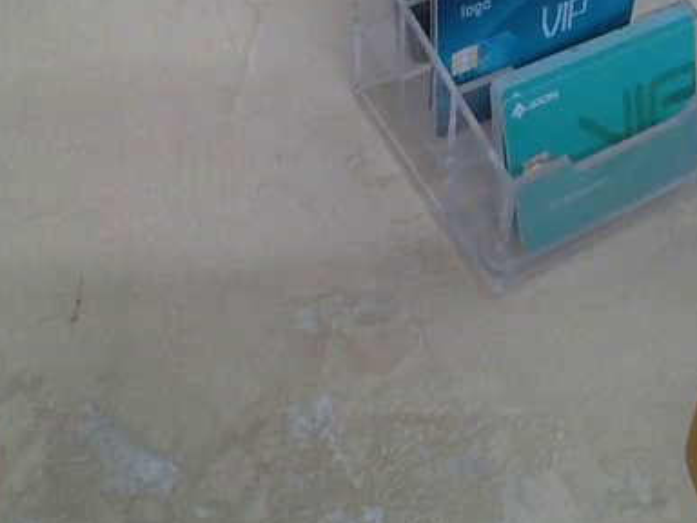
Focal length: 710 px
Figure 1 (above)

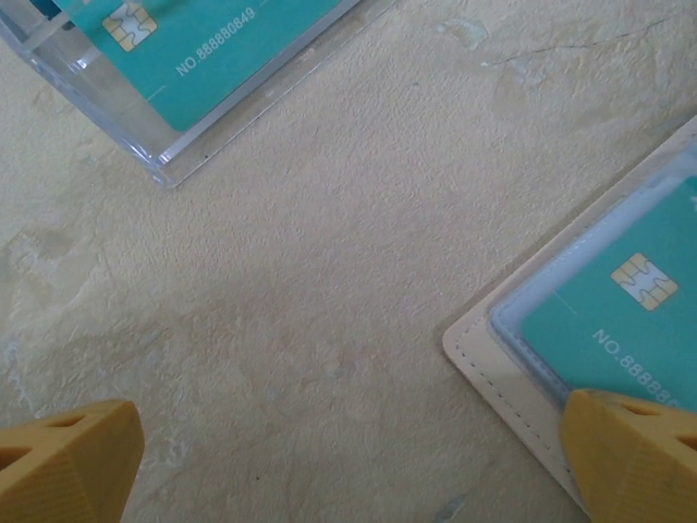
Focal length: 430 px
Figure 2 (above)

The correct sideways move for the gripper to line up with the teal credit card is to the right.
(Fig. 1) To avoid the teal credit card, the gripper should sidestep left.
